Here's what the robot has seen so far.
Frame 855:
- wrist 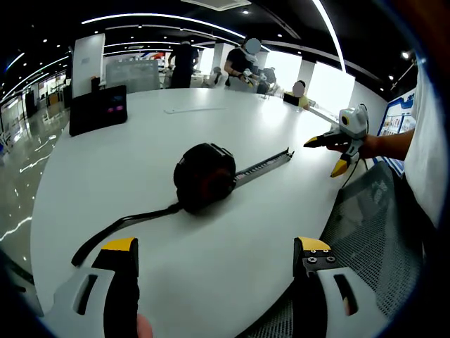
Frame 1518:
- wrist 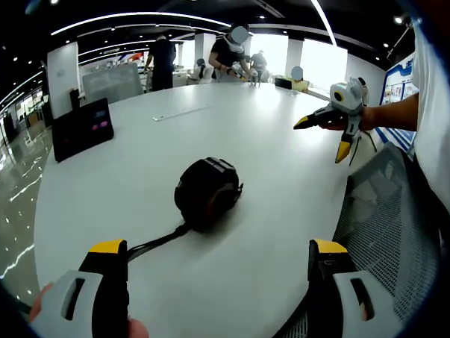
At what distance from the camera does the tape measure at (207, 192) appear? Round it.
approximately 0.17 metres
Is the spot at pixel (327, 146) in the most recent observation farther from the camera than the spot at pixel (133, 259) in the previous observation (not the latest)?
yes
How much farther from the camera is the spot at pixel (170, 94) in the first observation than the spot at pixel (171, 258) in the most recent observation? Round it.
0.68 metres
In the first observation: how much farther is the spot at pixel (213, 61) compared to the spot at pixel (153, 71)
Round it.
approximately 3.99 metres
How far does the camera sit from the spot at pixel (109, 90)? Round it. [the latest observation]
approximately 0.84 metres
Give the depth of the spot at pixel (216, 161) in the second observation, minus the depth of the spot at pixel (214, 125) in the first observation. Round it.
-0.30 metres
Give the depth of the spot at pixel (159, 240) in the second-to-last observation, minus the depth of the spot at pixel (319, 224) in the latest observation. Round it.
-0.06 metres
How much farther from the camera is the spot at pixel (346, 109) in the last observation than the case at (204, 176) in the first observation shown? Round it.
0.08 metres
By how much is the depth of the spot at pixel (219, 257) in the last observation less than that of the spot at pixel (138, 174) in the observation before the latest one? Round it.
0.07 metres
